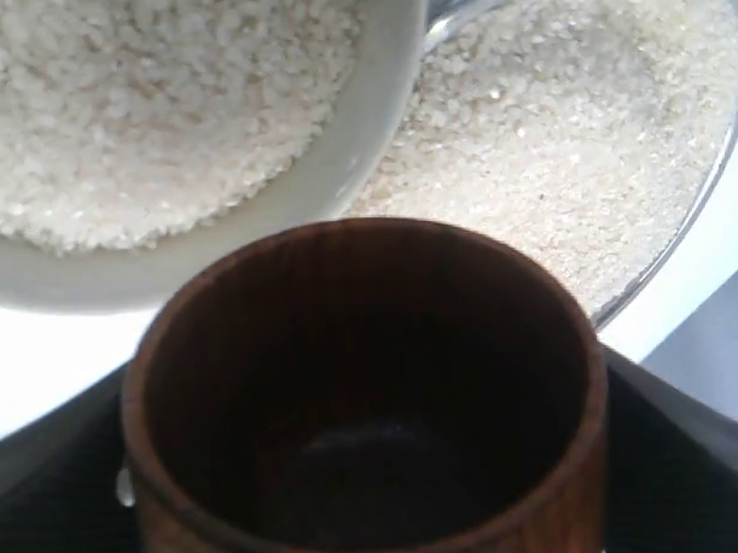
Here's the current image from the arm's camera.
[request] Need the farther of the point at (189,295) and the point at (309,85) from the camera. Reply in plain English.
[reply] Out of the point at (189,295) and the point at (309,85), the one further from the camera is the point at (309,85).
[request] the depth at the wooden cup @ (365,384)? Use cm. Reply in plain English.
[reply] The distance from the camera to the wooden cup @ (365,384) is 13.2 centimetres.
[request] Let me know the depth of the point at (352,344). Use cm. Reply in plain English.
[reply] The distance from the camera to the point at (352,344) is 12.6 centimetres.
